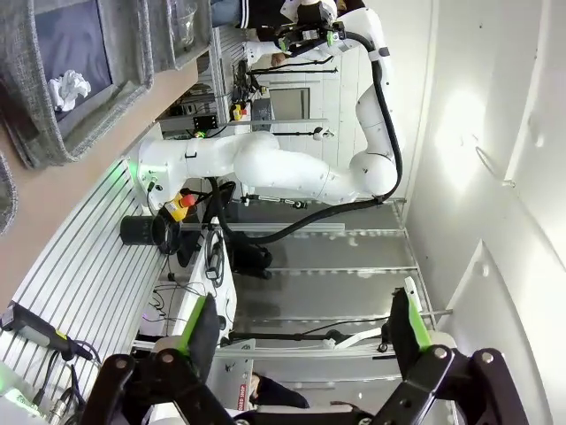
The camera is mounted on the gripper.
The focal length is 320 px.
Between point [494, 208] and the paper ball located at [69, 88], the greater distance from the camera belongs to point [494, 208].
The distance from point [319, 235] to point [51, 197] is 3.76 meters.
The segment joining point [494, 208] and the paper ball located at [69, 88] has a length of 2.60 meters.
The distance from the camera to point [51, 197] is 0.35 meters.
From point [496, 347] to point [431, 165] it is 2.10 meters.
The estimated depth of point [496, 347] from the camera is 1.97 meters.
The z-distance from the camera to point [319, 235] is 4.03 meters.
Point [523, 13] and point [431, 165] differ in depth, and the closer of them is point [523, 13].
